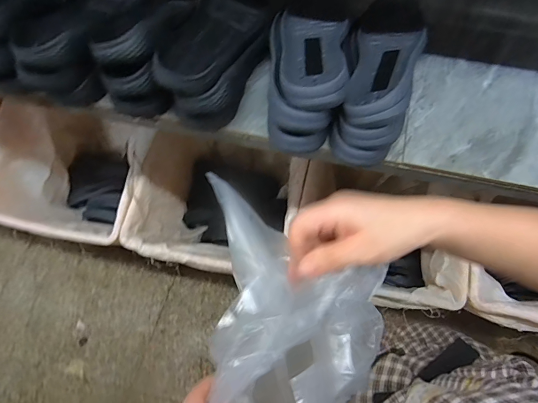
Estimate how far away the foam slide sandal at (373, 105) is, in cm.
53.7
